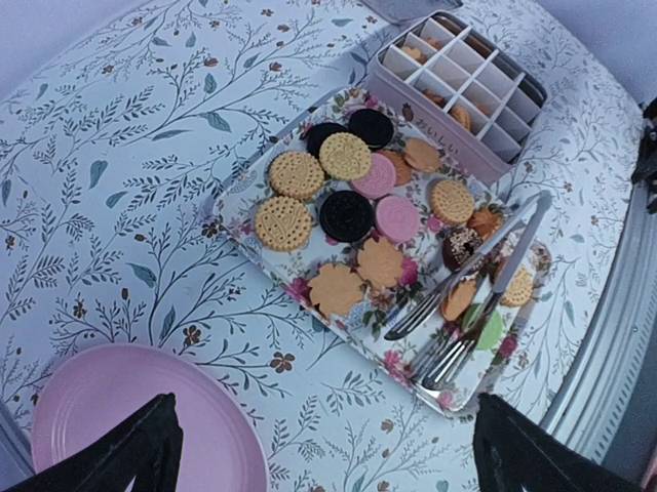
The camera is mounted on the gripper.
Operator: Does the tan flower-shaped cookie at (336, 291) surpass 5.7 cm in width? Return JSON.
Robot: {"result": false}
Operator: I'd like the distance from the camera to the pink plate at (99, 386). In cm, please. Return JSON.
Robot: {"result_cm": 22.1}
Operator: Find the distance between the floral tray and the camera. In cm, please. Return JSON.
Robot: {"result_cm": 28.8}
